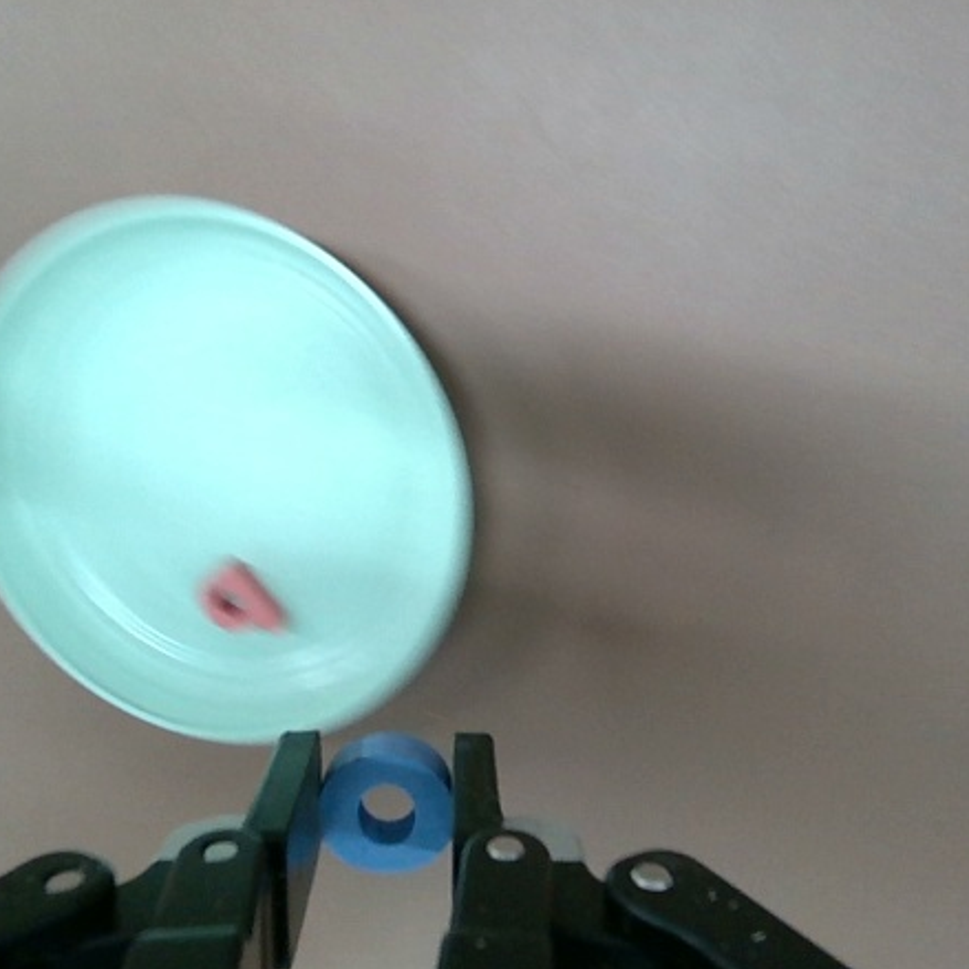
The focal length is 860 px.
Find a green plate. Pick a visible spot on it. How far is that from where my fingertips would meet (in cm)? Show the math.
Where the fingertips would meet: pixel (383, 781), depth ≈ 16.4 cm
Green plate: pixel (188, 398), depth ≈ 31.6 cm
Forward = object depth − fingertip depth = 31.6 − 16.4 = 15.2 cm
Right of the fingertips ≈ -8.1 cm
Down from the fingertips ≈ -8.4 cm
Total distance = √(forward² + right² + down²) = √(15.2² + (-8.1)² + (-8.4)²) = 19.2 cm
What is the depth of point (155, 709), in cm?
33.1
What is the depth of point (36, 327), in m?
0.311
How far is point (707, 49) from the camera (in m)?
0.255
